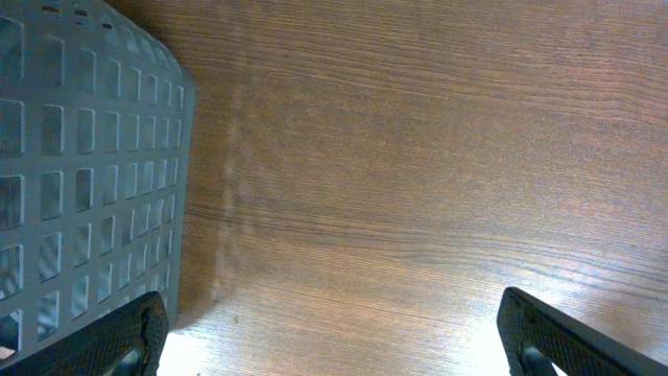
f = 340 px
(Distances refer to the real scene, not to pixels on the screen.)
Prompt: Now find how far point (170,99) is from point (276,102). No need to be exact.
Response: Around 10 cm, point to point.

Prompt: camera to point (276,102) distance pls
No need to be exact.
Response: Depth: 36 cm.

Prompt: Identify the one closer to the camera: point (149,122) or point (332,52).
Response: Point (149,122), by the look of it.

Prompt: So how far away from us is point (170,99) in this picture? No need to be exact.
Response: About 30 cm from the camera.

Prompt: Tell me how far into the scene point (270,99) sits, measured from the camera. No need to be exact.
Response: The camera is 36 cm from point (270,99).

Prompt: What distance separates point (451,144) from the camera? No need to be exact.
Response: 34 cm, roughly.

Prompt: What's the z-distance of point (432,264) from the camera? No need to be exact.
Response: 36 cm, roughly.

